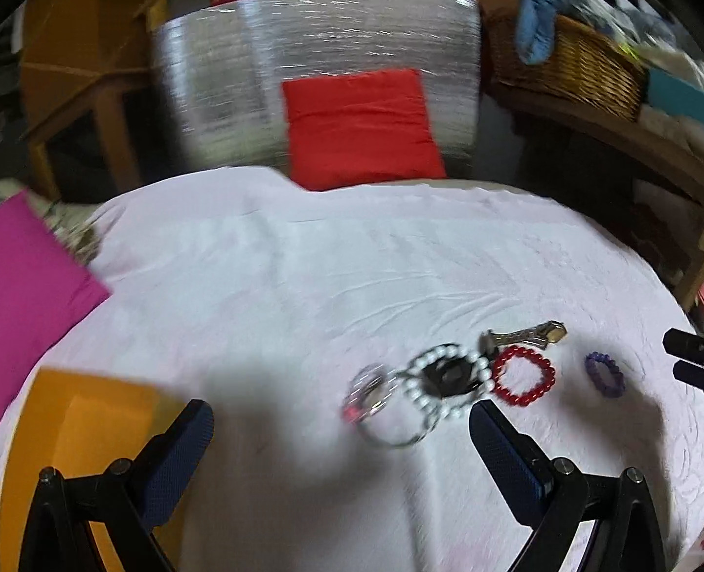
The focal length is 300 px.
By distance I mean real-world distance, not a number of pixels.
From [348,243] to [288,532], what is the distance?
350mm

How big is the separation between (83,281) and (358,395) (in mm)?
497

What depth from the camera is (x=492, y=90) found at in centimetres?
74.1

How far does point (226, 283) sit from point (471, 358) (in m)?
0.301

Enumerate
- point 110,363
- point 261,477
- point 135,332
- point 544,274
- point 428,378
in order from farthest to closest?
point 544,274 → point 135,332 → point 110,363 → point 428,378 → point 261,477

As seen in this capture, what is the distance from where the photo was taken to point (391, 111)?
0.724 m

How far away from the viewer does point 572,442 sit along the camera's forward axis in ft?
0.562

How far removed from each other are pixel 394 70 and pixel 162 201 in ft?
2.424

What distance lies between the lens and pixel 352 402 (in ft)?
0.737

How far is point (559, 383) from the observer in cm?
21.7

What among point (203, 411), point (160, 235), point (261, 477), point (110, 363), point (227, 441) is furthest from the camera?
point (160, 235)

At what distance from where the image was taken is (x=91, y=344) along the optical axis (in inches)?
11.45

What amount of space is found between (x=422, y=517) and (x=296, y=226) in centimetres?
42.6

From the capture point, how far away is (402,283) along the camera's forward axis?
1.101 ft

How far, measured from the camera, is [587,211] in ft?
2.404

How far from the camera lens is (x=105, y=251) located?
453 millimetres

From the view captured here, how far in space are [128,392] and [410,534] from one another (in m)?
0.227

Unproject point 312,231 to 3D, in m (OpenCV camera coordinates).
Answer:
(-0.059, -0.084, 0.451)

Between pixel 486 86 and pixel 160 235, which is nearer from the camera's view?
pixel 160 235

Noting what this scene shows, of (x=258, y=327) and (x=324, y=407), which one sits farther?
(x=258, y=327)

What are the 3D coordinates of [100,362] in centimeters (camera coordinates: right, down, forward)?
(-30.9, 8.5, 26.4)

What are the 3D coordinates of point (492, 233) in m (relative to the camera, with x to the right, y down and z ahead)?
(0.216, -0.085, 0.424)
